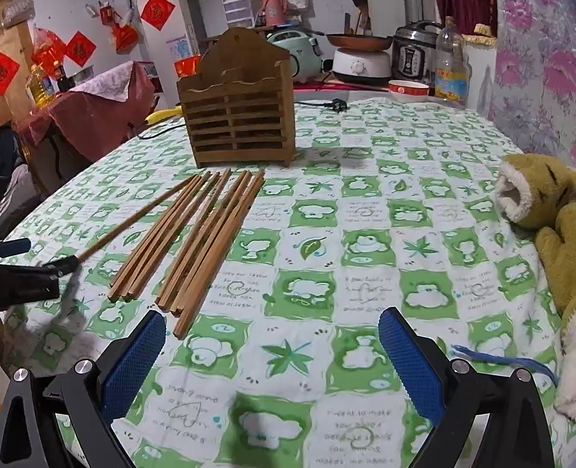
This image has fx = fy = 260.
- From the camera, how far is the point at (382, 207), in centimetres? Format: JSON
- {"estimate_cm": 24.2}
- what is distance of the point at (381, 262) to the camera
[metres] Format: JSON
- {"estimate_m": 0.190}
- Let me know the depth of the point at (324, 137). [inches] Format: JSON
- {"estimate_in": 15.7}
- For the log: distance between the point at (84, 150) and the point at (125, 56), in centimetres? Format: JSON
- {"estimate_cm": 184.9}
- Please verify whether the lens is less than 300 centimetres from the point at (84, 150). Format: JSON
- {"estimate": true}
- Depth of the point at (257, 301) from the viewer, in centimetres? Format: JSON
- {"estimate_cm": 17.4}
